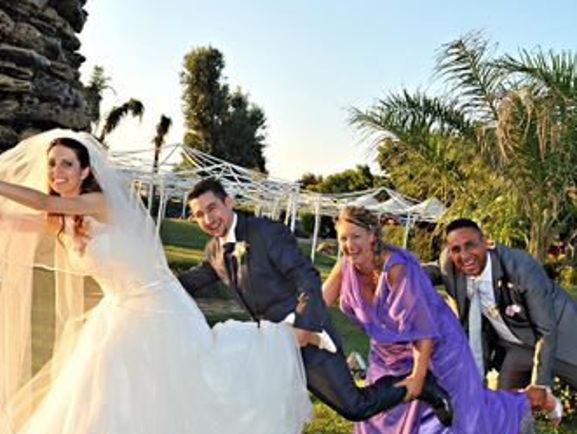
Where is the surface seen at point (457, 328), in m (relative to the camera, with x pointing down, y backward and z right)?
(0.78, -6.64, 1.18)

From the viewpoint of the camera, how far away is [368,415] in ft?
19.8

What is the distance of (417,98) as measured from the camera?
1371 cm

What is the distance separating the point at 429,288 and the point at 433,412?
0.96 metres

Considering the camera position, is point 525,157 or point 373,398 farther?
point 525,157

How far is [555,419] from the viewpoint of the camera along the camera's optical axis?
6.81 metres

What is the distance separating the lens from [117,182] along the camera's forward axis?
223 inches

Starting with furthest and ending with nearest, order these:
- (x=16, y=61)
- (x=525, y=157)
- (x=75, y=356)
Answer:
(x=16, y=61) → (x=525, y=157) → (x=75, y=356)

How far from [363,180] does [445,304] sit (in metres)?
53.6

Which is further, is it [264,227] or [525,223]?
[525,223]

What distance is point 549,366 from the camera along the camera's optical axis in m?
6.74

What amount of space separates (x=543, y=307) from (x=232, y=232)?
2.36 m

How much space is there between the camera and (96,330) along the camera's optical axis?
5.55 meters

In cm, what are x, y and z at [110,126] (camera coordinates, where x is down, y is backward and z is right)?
(-517, -5427, -1018)

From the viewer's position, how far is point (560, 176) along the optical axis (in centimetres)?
1219

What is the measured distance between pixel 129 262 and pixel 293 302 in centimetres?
108

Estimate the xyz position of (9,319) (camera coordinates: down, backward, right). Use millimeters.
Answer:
(609, -5543, -1653)

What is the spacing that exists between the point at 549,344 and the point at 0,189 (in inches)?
153

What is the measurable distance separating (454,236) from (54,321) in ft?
9.13

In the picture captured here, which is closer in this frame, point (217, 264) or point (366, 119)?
point (217, 264)

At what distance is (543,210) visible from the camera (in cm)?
1243

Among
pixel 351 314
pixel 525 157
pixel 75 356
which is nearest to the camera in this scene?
pixel 75 356

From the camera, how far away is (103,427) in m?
5.22
